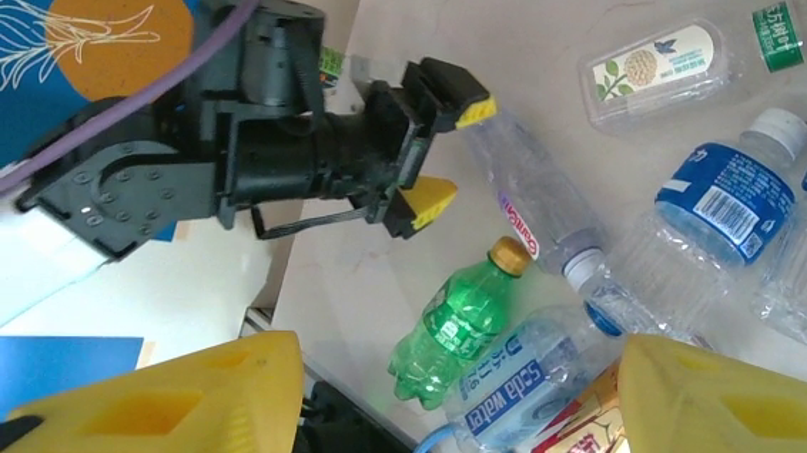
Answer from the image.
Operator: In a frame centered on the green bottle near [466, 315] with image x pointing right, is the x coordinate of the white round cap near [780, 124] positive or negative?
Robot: positive
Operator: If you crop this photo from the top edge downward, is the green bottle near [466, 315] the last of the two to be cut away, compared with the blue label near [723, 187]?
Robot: yes
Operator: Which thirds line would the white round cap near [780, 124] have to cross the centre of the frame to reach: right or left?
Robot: left
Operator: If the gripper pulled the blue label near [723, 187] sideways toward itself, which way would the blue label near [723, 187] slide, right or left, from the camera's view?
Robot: left
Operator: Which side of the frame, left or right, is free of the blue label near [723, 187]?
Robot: left
